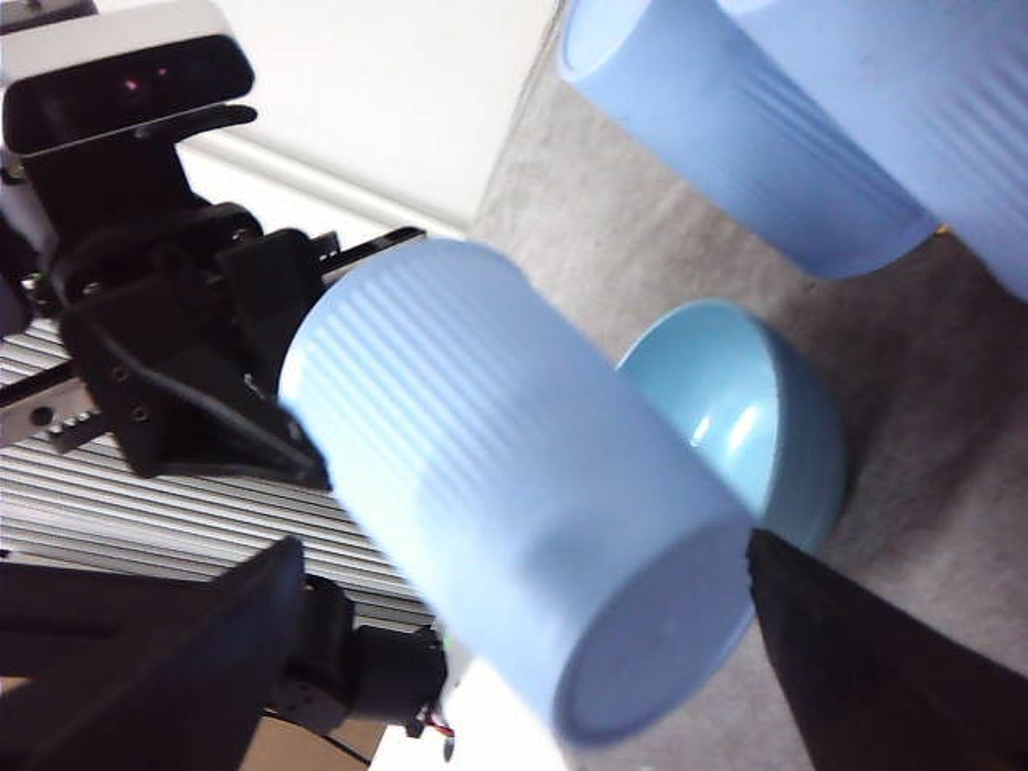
1. Is the width of the cup above 50 millimetres? Write 1 for yes and 0 for no.
1
2. Roughly how long would you say the cup is?
approx. 125 millimetres
3. What's the z-distance of the cup from the camera?
approx. 145 millimetres
